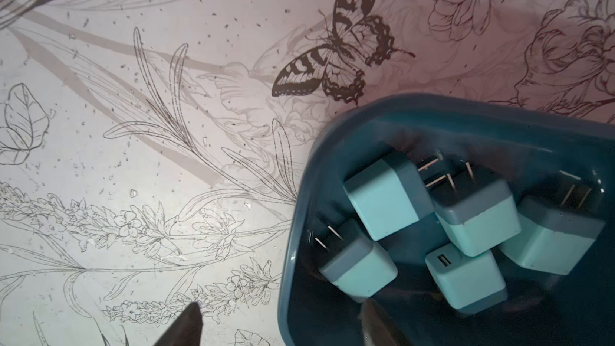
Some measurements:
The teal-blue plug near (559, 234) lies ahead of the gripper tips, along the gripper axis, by 7 cm.
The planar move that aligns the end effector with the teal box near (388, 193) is 7 cm to the right and 1 cm up.
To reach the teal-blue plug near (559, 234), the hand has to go right.
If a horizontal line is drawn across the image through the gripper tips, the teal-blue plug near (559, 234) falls above it.
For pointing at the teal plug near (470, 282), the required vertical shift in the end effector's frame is down.
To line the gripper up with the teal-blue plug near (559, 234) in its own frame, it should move 19 cm to the right and 2 cm down.
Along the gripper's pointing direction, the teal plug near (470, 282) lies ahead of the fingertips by 7 cm.
